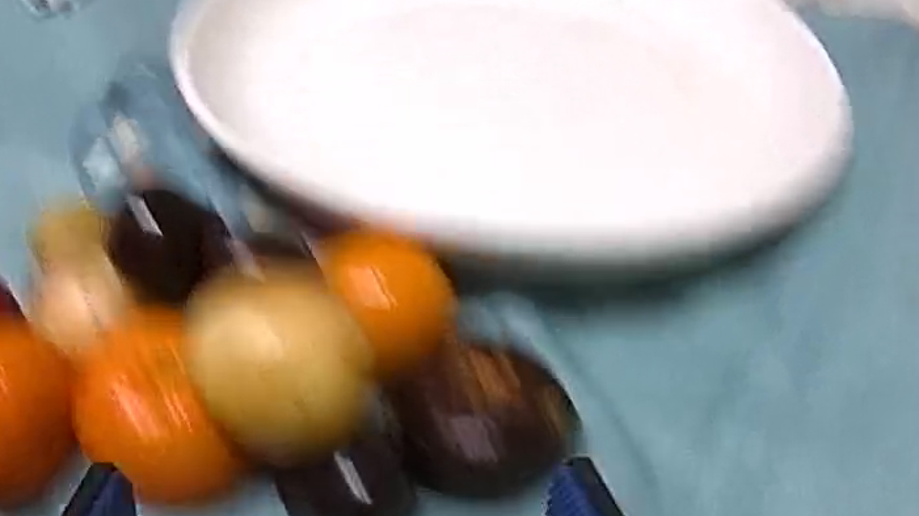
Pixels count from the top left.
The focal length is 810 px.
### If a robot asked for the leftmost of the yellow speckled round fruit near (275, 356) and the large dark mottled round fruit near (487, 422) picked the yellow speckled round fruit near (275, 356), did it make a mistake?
no

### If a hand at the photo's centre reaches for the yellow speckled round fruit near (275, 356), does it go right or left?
left

